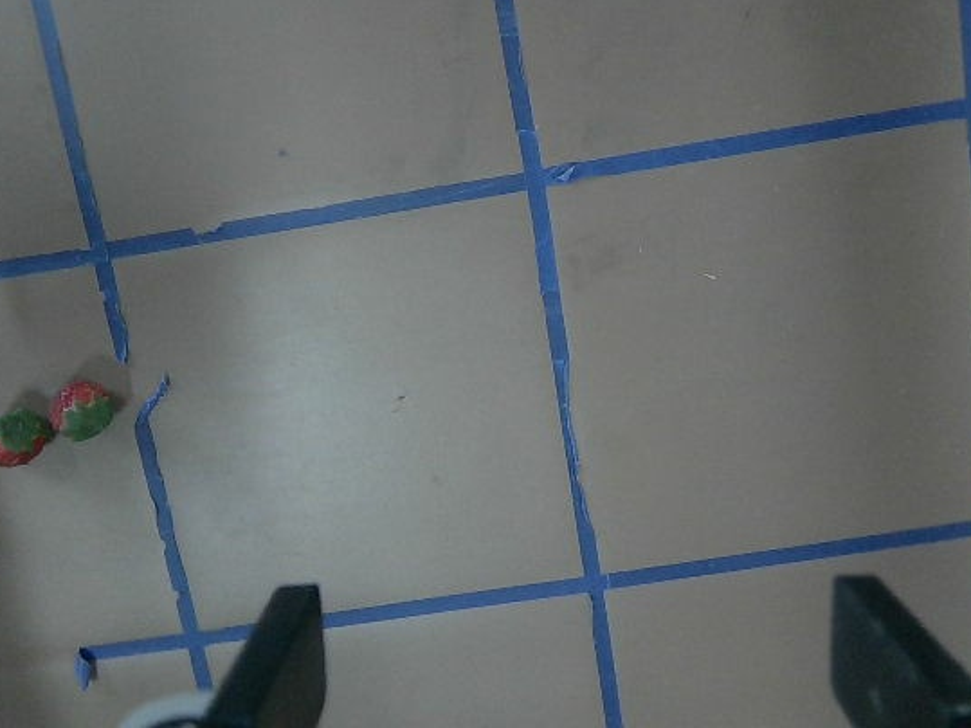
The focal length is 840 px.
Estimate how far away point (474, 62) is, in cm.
43.8
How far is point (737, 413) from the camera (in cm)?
47.1
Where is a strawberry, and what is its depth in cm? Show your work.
Pixel: (80, 411)
Opposite edges: (67, 436), (97, 385)
Span in pixels = sqrt((97 - 67)^2 + (436 - 385)^2) = 59 px
Physical span: about 3.0 cm
Depth = focal length * physical span / span in pixels = 840 * 3.0 / 59 = 42.7 cm
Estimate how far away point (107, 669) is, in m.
0.507
